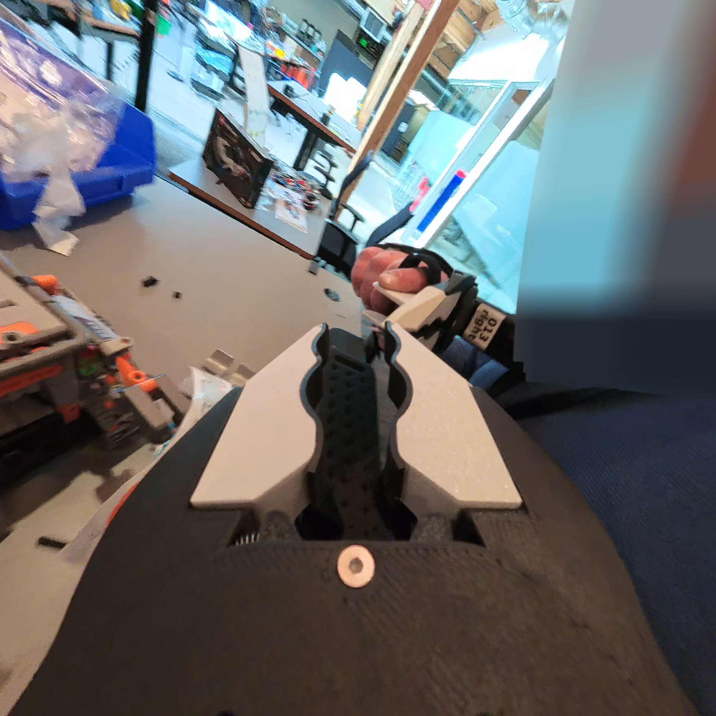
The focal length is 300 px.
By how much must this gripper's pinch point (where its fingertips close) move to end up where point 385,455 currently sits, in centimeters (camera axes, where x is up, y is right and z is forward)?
(-13.3, 3.3, 21.0)

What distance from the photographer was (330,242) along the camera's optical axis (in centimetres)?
219.8

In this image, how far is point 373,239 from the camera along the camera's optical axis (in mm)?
2198

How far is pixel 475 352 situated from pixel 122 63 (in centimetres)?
417.4

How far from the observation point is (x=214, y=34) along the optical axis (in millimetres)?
3837

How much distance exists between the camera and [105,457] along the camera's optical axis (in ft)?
0.734

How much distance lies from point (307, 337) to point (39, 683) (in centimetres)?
9.8

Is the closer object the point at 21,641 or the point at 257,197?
the point at 21,641

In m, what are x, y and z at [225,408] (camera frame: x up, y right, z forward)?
(-0.015, -0.038, 0.086)

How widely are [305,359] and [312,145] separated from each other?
2.853 meters

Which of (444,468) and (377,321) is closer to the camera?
(444,468)

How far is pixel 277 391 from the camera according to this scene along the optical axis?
0.092 metres

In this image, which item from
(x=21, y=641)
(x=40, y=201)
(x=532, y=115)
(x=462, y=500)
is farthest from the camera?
(x=532, y=115)

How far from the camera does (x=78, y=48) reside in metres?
2.090

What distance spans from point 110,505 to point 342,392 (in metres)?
0.244

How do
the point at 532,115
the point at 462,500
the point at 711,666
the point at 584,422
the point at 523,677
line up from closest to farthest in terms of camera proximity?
the point at 523,677, the point at 462,500, the point at 711,666, the point at 584,422, the point at 532,115

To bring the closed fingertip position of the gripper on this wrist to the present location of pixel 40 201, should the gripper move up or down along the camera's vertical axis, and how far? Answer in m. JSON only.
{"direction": "up", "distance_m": 0.135}

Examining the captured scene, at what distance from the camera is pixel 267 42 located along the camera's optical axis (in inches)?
191.09

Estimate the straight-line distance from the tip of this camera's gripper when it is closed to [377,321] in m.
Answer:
0.091

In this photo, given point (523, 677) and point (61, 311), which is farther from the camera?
point (61, 311)

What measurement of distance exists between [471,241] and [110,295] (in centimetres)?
358.8

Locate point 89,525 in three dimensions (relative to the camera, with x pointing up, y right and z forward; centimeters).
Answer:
(-9.4, -15.0, 16.8)

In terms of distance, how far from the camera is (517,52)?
3.933 m

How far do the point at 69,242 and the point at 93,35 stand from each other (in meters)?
3.129

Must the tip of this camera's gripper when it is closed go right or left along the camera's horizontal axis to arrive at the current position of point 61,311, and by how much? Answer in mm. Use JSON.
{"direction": "left", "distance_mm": 159}

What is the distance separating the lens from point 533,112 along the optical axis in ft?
10.596

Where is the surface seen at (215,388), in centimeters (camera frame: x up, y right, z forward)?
(-2.2, -10.1, 21.3)
